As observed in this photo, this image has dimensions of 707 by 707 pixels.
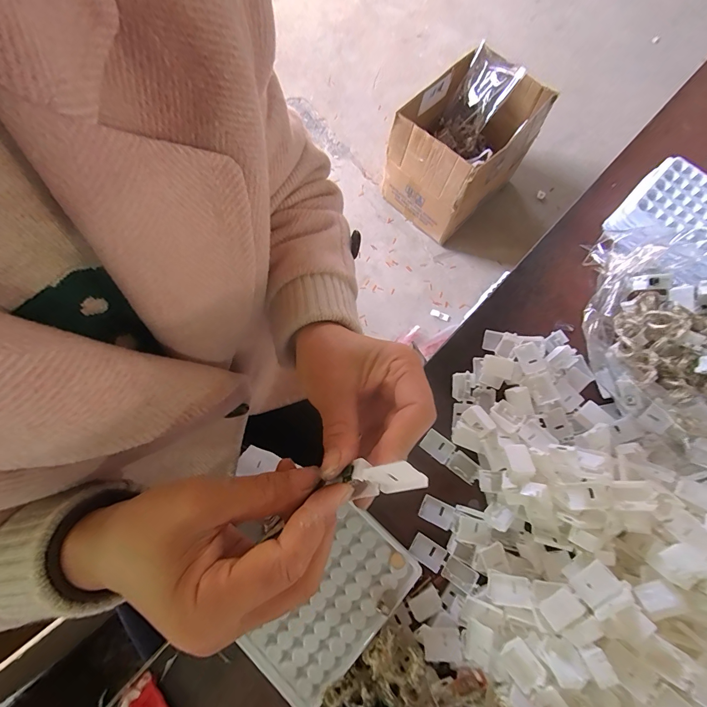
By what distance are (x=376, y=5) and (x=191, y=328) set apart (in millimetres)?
1885

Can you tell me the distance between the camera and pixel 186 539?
0.166 m

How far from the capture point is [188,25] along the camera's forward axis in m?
0.171

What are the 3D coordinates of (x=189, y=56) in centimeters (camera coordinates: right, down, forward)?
(-8.0, -14.6, 17.8)

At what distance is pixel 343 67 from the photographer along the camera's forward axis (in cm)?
141.8

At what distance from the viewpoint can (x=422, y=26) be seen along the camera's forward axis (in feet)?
4.618

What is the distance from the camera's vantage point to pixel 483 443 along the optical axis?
30.4 centimetres

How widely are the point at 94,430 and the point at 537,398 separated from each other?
0.323 meters

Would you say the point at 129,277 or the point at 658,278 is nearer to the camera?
the point at 129,277

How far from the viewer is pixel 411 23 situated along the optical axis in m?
1.411

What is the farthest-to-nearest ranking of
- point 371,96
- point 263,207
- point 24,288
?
point 371,96 > point 263,207 > point 24,288

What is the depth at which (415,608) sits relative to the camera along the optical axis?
0.289 m

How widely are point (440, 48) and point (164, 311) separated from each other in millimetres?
1715

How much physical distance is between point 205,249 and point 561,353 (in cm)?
31.0

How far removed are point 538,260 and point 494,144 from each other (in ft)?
3.243

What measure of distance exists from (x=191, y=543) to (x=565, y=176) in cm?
161.8

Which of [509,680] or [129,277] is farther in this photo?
[509,680]

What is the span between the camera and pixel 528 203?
127.6 centimetres

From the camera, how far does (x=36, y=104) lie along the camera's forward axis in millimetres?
132

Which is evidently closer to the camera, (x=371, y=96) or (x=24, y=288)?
(x=24, y=288)

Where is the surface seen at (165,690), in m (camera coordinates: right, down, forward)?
(-0.143, 0.256, 0.276)

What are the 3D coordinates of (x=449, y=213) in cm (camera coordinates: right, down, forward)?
(27.5, -40.0, 103.9)

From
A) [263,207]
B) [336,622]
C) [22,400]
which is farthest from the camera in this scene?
[336,622]
